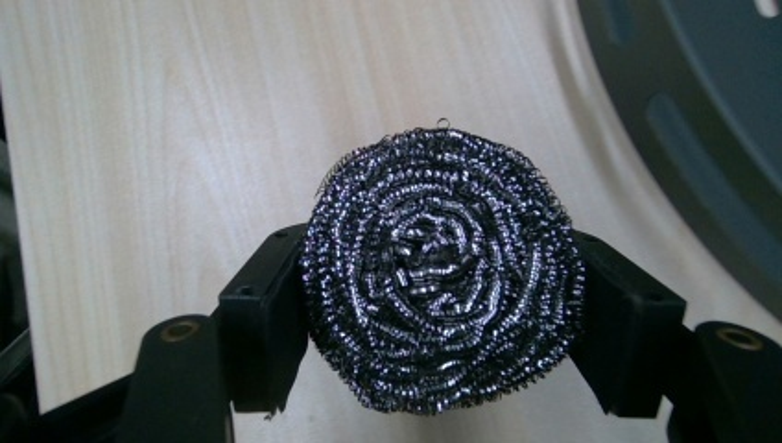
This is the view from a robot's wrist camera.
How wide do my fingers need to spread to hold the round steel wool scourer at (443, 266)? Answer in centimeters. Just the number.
5.0
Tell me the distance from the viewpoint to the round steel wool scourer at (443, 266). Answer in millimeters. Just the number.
70
